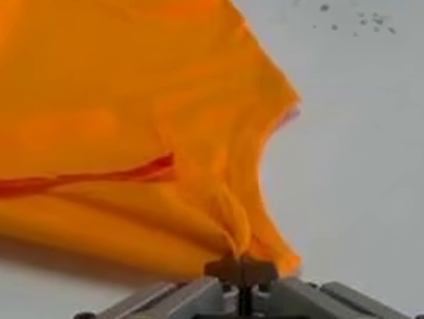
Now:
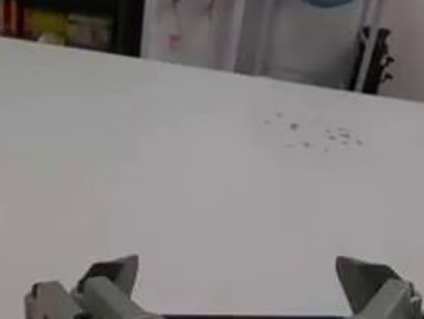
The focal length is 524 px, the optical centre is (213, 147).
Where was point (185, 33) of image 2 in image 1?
out of view
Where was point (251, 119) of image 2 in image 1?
out of view
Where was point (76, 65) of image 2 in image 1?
out of view
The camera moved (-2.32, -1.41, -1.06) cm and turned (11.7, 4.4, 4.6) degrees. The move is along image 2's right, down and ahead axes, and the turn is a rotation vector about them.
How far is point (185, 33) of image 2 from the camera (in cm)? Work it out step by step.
Same point in image 1: out of view, so can't triangulate
Depth by eye ~ 158.9 cm
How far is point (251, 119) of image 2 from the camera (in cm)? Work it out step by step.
Same point in image 1: out of view, so can't triangulate
Depth by eye ~ 56.7 cm
